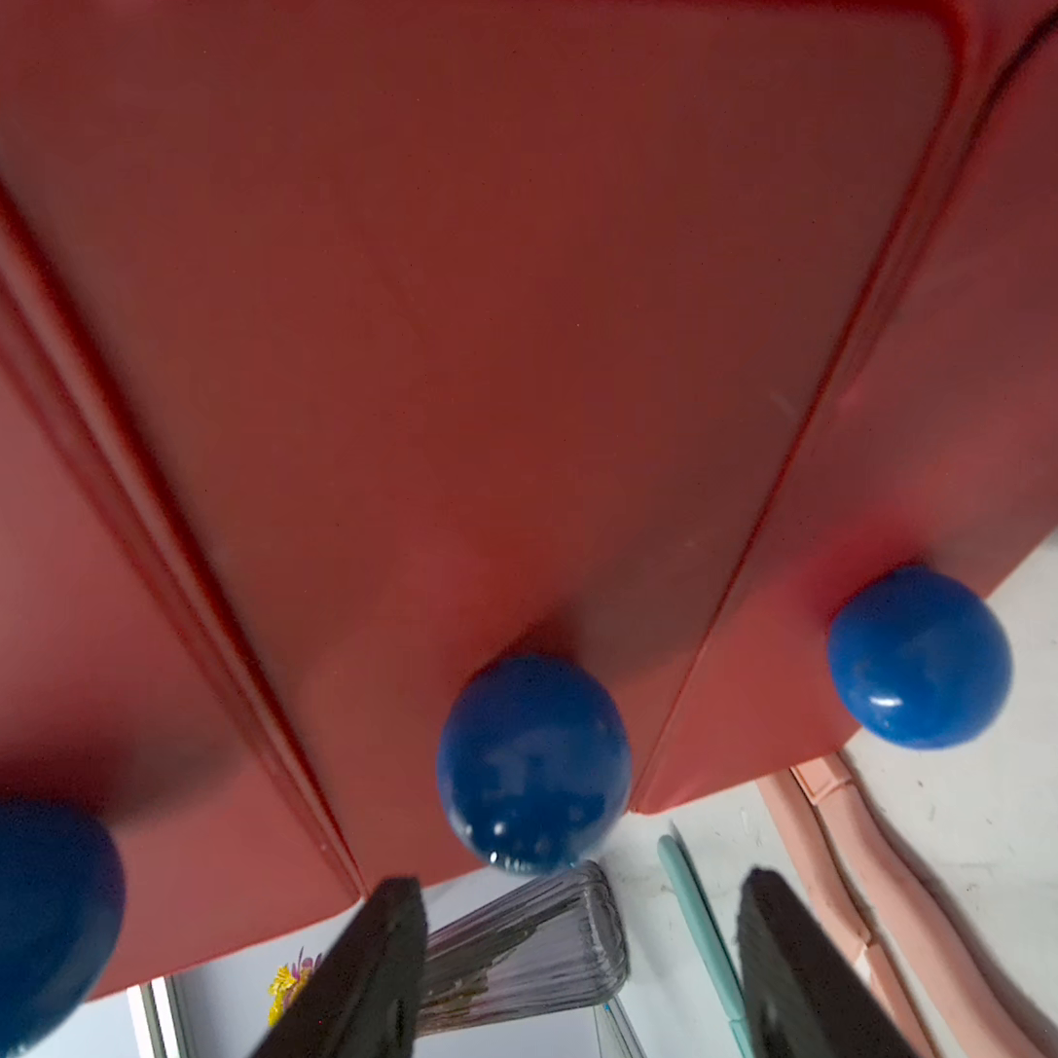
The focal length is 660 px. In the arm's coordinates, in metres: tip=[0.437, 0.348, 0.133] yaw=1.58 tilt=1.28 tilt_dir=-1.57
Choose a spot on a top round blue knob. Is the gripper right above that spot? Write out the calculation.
Top round blue knob: at (917, 637)
Where the gripper would land: (575, 912)
Gap right in the image ≈ -0.014 m (measured in the arm's xy plane; from this camera angle, the point appears right of the landing spot)
Gap up in the image ≈ 0.023 m
Image right, in the arm's axes = (cos(yaw), sin(yaw)) = (cos(1.58), sin(1.58)) = (-0.009, 1.000)
Image up, in the arm's axes = (-sin(yaw), cos(yaw)) = (-1.000, -0.009)
Move = gap right × image right + gap up × image up = -0.014 × (-0.009, 1.000) + 0.023 × (-1.000, -0.009) = (-0.023, -0.014) m
Goal = tip + move = (0.437, 0.348) + (-0.023, -0.014) = (0.414, 0.334) m
Distance to move = √((-0.023)² + (-0.014)²) = 0.027 m
Lined up (within 0.02 m)? 0.027 ≥ 0.02, so no
